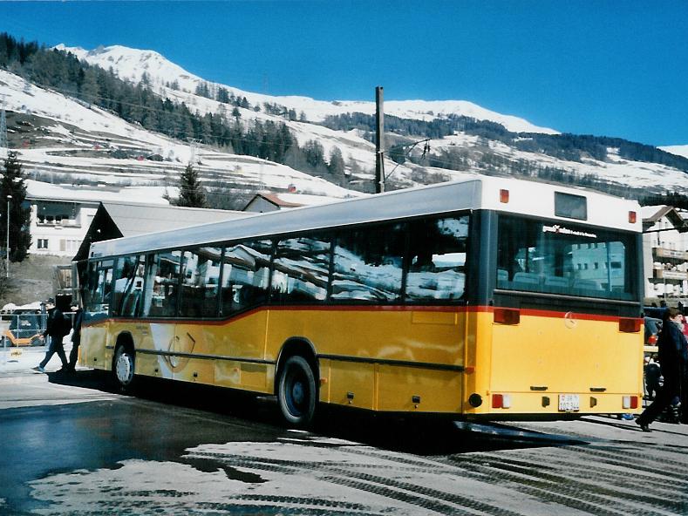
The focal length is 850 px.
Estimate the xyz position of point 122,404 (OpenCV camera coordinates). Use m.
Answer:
(-3.68, 2.44, 14.03)

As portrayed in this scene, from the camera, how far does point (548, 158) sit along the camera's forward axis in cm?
3046

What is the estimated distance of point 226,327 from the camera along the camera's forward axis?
12895 mm

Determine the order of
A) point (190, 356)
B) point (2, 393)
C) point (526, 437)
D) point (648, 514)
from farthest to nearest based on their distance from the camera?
1. point (2, 393)
2. point (190, 356)
3. point (526, 437)
4. point (648, 514)

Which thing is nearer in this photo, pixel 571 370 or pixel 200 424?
pixel 571 370

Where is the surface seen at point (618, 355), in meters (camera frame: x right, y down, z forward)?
(3.19, 1.13, 9.88)

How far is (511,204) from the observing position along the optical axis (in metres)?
9.11

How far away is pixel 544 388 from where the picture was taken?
30.1 ft

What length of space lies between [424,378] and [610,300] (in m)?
2.44

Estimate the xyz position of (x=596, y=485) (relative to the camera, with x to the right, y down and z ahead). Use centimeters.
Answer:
(229, 207, 772)

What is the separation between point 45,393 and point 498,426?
29.2 feet

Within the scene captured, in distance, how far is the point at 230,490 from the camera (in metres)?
7.19

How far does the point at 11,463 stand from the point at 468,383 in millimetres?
4717

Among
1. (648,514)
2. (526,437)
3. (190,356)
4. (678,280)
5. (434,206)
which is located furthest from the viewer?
(678,280)

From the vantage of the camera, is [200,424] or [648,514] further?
[200,424]

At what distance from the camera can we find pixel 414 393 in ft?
30.6

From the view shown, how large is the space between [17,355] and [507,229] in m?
21.8

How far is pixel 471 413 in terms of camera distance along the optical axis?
28.6ft

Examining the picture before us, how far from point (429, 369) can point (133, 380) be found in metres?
8.47

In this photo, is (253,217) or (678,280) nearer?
(253,217)

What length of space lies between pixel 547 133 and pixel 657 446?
397 inches

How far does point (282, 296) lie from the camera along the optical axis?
11632 millimetres

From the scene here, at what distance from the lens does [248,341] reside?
484 inches
